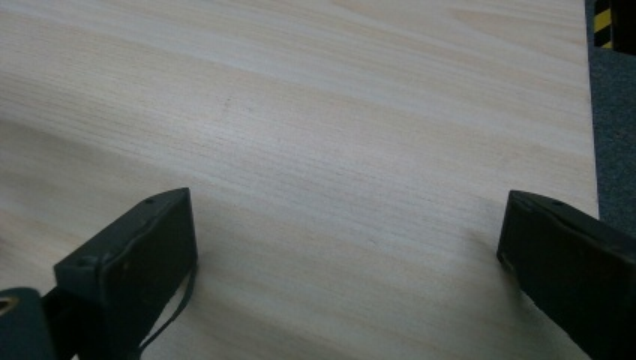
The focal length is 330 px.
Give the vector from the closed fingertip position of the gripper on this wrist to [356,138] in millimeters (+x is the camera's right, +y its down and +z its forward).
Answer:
(5, -22, 7)

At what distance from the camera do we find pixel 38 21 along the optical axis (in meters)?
0.149

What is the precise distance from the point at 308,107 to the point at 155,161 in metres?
0.059

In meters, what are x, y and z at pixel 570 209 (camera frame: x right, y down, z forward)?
(0.057, 0.007, 0.073)

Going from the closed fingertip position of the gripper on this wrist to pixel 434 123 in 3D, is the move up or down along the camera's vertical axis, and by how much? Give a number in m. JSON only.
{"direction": "up", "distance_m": 0.028}

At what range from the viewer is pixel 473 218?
0.349 feet

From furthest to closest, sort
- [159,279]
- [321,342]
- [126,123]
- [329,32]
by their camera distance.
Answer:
[329,32] > [126,123] > [321,342] > [159,279]

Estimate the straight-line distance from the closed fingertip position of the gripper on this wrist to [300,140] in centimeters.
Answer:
2.7

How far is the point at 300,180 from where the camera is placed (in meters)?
0.112

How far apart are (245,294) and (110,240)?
0.046m

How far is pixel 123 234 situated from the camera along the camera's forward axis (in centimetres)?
6.2

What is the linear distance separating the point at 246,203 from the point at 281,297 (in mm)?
32

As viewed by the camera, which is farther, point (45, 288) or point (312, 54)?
point (312, 54)

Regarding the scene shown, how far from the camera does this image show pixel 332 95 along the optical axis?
12.9cm

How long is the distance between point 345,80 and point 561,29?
0.339 feet

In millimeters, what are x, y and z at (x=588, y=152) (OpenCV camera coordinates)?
(98, -10, 117)

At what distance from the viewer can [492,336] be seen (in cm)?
9.1

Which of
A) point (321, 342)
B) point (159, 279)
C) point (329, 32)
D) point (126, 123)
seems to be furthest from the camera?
point (329, 32)

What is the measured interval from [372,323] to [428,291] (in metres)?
0.019

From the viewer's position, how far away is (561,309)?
0.069m

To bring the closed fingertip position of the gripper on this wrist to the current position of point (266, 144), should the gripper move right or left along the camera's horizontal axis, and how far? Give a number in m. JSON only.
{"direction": "left", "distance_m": 0.027}

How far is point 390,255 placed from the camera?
0.332 feet

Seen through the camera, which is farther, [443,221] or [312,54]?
[312,54]

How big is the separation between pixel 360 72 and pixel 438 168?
0.168ft

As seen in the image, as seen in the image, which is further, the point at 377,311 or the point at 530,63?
the point at 530,63

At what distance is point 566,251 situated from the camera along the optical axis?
0.219 ft

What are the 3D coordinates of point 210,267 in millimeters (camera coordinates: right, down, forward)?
(-33, 27, 100)
